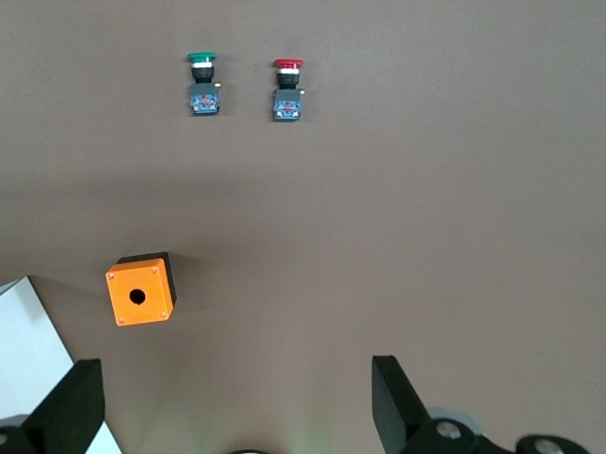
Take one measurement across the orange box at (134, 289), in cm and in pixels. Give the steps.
True size: about 8.5 cm
Endpoints: (110, 293), (173, 285)
Size in the image = sqrt((173 - 110)^2 + (293 - 285)^2) = 64 px
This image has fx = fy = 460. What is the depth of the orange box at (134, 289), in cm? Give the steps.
Depth = focal length * true size / size in the image = 460 * 8.5 / 64 = 61.1 cm
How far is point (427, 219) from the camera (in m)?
0.656
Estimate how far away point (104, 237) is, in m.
0.659
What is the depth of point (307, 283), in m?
0.675
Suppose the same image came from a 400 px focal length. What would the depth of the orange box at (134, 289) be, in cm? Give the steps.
Depth = focal length * true size / size in the image = 400 * 8.5 / 64 = 53.1 cm
